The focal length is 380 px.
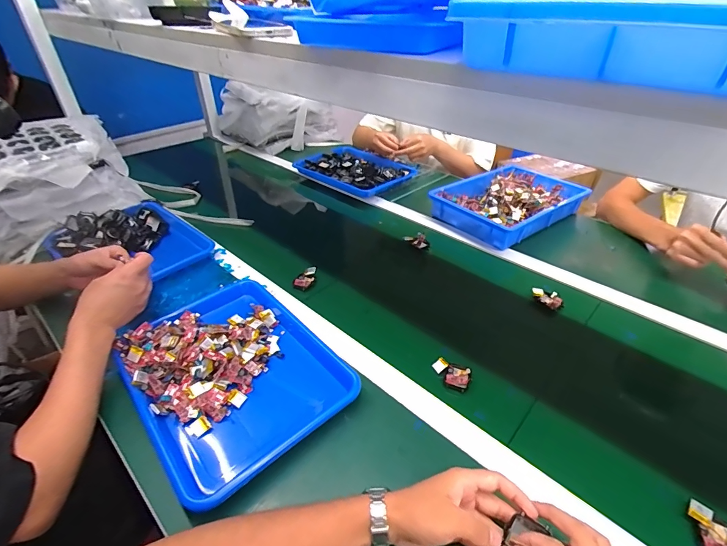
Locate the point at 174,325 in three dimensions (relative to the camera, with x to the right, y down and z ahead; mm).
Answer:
(-299, 84, 595)

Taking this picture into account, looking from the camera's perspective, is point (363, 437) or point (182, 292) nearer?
point (363, 437)

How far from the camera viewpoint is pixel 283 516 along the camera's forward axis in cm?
36.3

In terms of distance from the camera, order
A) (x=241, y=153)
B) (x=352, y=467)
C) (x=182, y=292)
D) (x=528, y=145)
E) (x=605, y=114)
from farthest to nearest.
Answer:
(x=241, y=153) > (x=182, y=292) > (x=352, y=467) > (x=528, y=145) > (x=605, y=114)

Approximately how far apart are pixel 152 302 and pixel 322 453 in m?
0.421

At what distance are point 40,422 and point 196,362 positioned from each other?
17.9 centimetres

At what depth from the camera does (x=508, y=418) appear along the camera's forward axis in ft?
1.651

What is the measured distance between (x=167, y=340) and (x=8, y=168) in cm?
56.9

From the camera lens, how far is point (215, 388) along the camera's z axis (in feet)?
1.711

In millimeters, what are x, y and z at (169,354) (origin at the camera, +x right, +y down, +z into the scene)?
(-286, 120, 555)

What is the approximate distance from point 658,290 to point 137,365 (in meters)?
0.941

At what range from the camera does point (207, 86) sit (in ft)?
4.154

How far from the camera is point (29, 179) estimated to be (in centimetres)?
78.1

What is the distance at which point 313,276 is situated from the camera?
738 mm

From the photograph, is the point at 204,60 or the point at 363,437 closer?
the point at 363,437

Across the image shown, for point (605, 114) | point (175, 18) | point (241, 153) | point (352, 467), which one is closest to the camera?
point (605, 114)

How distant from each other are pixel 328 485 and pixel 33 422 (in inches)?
13.75

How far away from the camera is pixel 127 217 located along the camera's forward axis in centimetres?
83.5

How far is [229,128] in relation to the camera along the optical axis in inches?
51.83

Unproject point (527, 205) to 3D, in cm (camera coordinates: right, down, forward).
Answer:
(37.9, -15.6, 87.0)

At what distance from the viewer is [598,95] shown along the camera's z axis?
246mm

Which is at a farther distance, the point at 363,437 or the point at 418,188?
the point at 418,188

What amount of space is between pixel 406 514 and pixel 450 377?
8.81 inches
